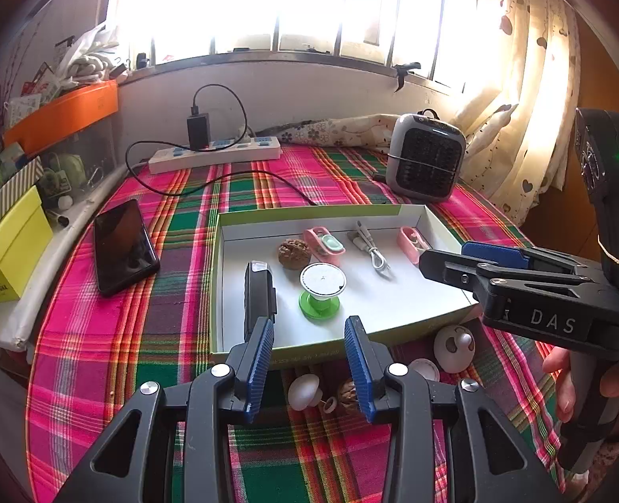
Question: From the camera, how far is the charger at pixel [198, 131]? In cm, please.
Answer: Approximately 37.4 cm.

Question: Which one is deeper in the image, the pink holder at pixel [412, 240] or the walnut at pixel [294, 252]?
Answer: The pink holder.

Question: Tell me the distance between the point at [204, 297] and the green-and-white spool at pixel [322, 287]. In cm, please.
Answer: Approximately 10.3 cm.

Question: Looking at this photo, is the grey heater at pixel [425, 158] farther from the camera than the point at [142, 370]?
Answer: Yes.

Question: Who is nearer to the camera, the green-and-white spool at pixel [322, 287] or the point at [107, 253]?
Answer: The green-and-white spool at pixel [322, 287].

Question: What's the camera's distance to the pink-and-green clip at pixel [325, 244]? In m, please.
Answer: Approximately 0.223 m.

